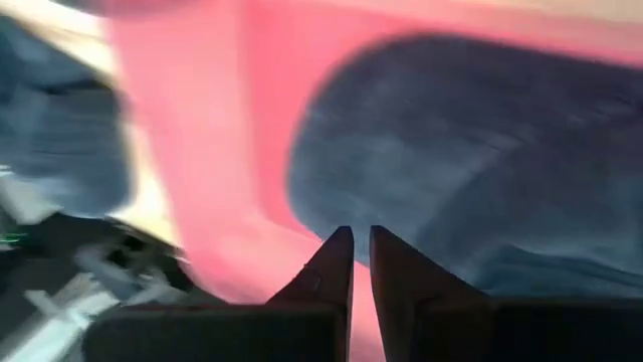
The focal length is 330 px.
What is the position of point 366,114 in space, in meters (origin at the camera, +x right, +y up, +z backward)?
(0.020, 0.032, -0.151)

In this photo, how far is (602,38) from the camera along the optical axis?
109 mm

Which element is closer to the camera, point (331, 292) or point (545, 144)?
point (331, 292)

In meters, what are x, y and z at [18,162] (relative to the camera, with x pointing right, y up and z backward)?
(-0.239, 0.016, -0.253)

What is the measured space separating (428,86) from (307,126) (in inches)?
2.54

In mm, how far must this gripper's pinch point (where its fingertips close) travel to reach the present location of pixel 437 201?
59

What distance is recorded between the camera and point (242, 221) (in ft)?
0.923

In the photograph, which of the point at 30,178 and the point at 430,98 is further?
the point at 30,178

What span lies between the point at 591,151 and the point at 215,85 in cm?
19.0

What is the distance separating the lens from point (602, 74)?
11.3 cm

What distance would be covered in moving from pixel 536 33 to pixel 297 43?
100 mm

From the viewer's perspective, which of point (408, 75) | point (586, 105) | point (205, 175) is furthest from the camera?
point (205, 175)

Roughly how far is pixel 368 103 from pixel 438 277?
0.100 m

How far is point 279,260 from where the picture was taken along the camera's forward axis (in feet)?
0.950

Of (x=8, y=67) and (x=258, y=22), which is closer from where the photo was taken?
(x=258, y=22)

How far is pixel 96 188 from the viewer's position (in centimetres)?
31.3

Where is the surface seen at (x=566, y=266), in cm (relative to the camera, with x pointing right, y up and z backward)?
(10.2, -3.5, -13.5)

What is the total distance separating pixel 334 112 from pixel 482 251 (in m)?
0.097

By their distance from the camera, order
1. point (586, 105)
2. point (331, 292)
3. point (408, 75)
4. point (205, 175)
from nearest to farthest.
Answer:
point (331, 292), point (586, 105), point (408, 75), point (205, 175)

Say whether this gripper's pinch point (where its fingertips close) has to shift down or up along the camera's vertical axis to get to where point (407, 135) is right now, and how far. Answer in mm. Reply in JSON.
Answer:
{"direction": "up", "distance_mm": 40}

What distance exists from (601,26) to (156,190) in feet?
1.102

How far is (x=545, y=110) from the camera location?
0.123 meters

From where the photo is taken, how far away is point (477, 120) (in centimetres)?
13.2

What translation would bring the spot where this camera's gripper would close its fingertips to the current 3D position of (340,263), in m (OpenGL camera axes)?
(-0.007, 0.000, 0.034)

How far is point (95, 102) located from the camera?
0.239m

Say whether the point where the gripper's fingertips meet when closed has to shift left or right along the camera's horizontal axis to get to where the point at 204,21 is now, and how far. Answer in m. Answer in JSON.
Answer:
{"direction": "left", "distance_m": 0.075}

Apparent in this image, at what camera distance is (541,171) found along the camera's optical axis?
0.125 meters
